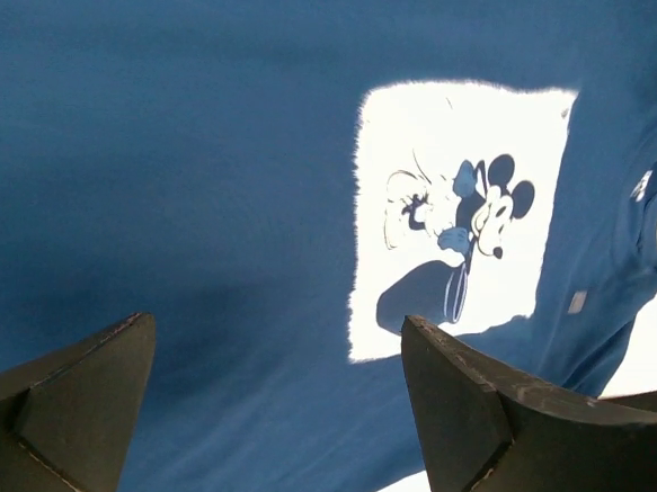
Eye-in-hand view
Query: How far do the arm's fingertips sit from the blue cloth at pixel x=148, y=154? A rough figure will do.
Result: 10 centimeters.
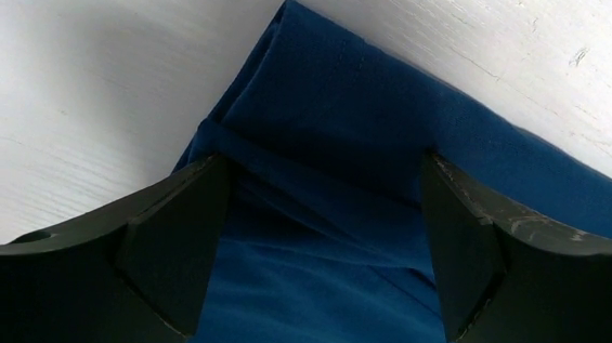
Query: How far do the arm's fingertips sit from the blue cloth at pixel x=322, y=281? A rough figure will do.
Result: 6 centimeters.
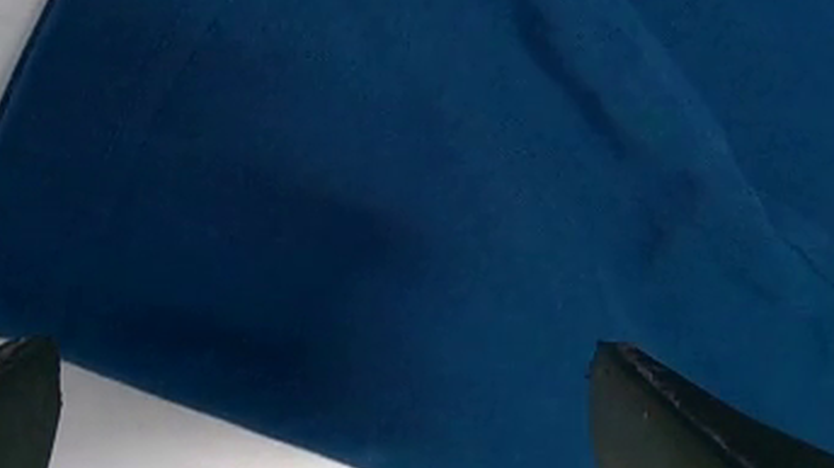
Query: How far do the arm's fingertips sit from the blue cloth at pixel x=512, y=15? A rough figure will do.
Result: 8 centimeters.
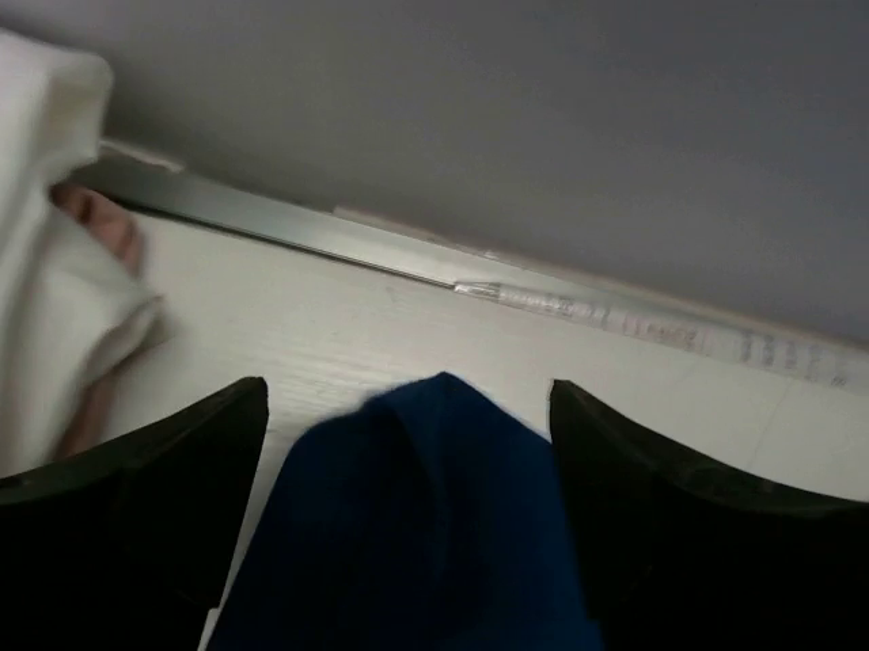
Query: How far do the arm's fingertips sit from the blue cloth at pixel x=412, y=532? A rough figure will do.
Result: 9 centimeters.
